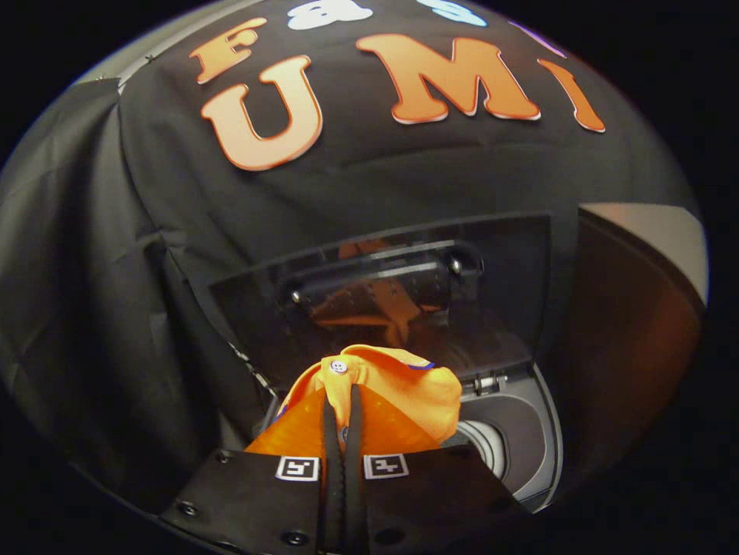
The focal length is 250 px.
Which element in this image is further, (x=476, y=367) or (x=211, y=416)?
(x=211, y=416)

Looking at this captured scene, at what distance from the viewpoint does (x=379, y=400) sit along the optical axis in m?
0.112

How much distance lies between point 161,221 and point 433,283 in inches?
29.86

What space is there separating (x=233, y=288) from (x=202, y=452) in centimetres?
83.9

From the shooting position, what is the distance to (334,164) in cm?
52.0

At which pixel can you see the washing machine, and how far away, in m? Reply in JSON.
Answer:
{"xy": [520, 439], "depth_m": 0.202}

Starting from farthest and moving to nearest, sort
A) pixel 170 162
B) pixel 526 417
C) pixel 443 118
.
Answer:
pixel 170 162 > pixel 443 118 > pixel 526 417

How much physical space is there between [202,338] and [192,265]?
0.289m

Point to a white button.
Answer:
(339, 366)

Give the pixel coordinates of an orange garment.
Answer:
(382, 393)

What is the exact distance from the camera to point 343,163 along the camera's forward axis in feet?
1.696

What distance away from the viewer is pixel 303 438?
77 millimetres

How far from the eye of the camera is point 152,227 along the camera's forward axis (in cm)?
51.8

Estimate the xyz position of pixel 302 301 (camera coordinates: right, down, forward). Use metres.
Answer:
(-0.072, 0.030, 0.262)

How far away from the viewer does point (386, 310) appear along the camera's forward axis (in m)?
0.257

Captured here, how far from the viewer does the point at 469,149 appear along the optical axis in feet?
1.511

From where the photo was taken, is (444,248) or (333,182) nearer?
(444,248)

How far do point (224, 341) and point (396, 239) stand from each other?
31.74 inches

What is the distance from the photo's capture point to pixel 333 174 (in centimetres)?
53.5

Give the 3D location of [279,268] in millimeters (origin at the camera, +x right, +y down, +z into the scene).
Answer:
(-93, -11, 248)
